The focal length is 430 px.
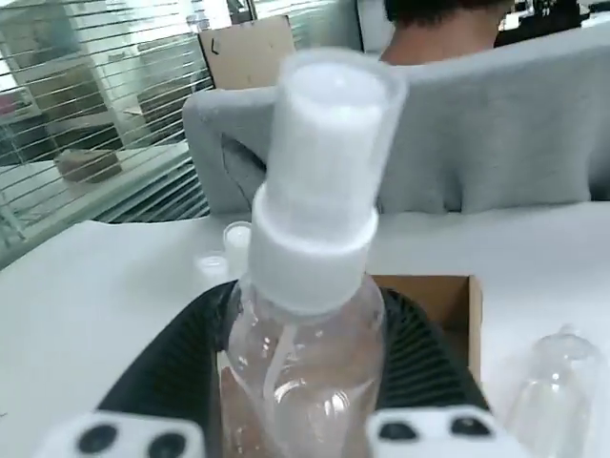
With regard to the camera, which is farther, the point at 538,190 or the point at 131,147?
the point at 131,147

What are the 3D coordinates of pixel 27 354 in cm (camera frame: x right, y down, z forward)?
(-29.3, 12.8, 44.0)

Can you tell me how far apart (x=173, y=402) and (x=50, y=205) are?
2.733ft

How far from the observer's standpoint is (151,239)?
24.47 inches

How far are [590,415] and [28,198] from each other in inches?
32.80

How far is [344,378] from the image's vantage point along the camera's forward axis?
0.111 metres

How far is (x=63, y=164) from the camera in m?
0.826

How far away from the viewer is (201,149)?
1.689 feet

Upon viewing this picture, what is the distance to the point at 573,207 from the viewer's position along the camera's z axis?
44.4 centimetres

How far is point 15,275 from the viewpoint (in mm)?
624

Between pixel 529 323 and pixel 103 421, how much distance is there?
1.051 feet

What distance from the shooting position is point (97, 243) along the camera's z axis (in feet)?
2.142

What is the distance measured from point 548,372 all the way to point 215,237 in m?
0.420

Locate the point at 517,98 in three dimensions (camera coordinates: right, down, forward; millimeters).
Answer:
(170, -109, 361)

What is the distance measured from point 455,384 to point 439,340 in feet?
0.053

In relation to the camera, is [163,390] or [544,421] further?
[544,421]

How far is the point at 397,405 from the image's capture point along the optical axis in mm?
83

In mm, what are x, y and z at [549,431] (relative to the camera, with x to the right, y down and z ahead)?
(136, 117, 248)

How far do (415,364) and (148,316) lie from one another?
41.1 centimetres

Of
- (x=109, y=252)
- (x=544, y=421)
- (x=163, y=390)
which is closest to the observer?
(x=163, y=390)

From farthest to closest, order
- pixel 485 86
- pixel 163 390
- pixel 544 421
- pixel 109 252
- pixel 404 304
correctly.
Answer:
pixel 109 252
pixel 485 86
pixel 544 421
pixel 404 304
pixel 163 390

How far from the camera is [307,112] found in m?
0.075
